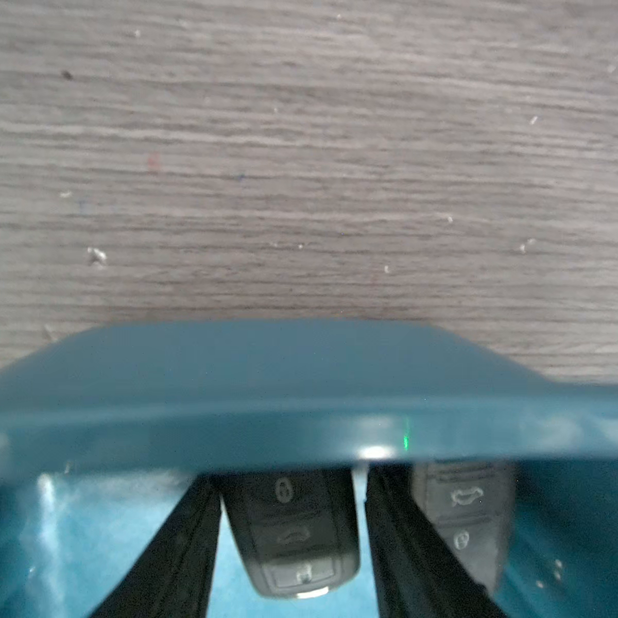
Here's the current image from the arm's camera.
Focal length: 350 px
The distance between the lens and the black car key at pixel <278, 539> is 8 centimetres.
